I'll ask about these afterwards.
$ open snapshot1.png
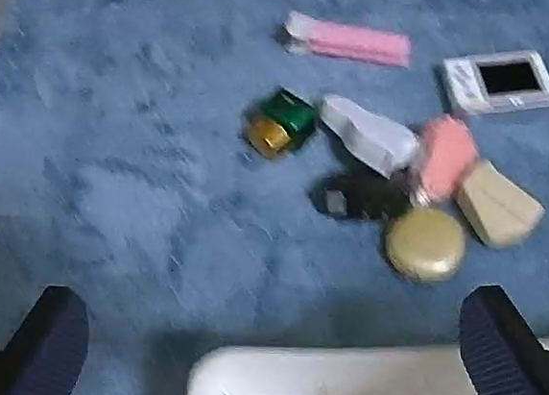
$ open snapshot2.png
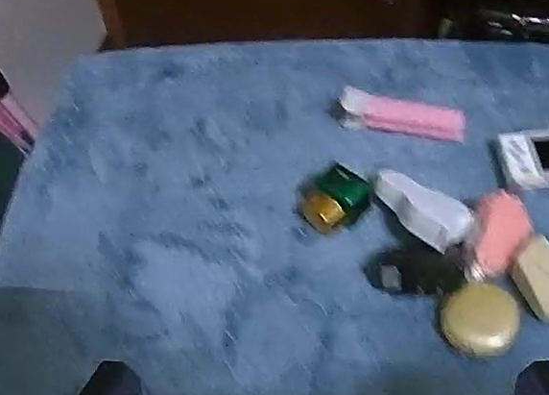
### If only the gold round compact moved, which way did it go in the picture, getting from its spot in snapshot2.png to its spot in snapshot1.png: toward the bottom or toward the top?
toward the top

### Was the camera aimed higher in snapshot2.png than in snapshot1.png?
yes

